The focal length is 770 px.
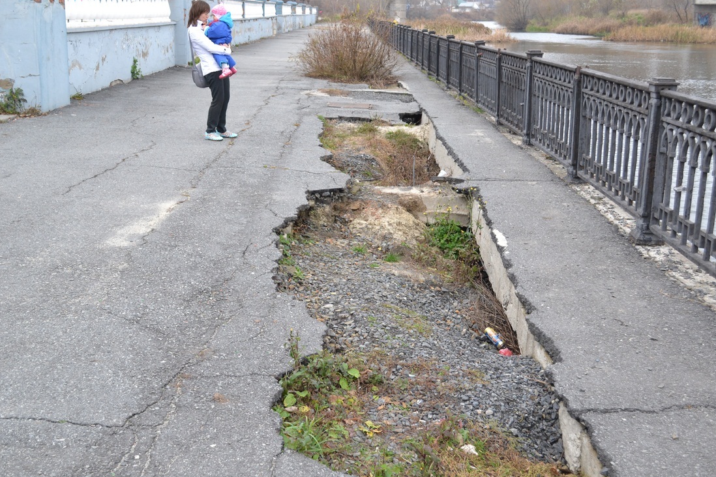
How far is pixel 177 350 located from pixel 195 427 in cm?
77

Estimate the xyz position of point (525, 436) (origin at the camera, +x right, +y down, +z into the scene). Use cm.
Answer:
(74, 88, 342)

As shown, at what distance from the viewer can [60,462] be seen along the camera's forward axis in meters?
2.77

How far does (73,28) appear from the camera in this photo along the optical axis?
11749 millimetres

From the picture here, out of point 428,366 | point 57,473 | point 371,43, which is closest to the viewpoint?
point 57,473

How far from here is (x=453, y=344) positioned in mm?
4507

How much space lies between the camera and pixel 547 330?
4039 millimetres

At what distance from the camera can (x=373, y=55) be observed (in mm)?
17317

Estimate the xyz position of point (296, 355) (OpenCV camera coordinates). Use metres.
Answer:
(-0.30, 0.57, 3.70)

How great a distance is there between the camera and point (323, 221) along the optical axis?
6794mm

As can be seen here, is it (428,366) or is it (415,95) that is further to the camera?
(415,95)

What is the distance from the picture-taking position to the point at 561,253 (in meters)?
5.31

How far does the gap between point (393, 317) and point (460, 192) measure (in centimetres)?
287

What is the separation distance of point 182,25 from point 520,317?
16.5 meters

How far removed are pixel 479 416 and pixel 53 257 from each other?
3028 mm

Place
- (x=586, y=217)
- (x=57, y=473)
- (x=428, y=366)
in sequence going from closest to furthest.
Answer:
(x=57, y=473) < (x=428, y=366) < (x=586, y=217)

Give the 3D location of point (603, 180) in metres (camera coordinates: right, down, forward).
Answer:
(2.11, -0.50, 6.62)

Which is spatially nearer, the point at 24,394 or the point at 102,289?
the point at 24,394

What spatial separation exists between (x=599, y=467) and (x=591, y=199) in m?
4.24

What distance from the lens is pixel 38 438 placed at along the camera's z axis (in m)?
2.92

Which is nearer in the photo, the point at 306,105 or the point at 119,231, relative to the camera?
the point at 119,231

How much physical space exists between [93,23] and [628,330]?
37.6 ft

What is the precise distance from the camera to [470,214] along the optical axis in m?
7.22
